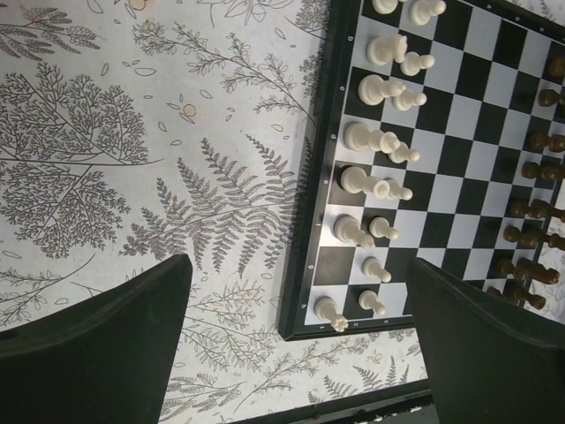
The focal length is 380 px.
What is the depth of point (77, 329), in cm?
7.7
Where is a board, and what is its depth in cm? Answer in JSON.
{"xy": [492, 43], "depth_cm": 29.6}
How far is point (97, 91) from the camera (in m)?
0.21
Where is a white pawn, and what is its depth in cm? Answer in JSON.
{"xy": [417, 62], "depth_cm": 25.7}
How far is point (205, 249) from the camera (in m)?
0.26
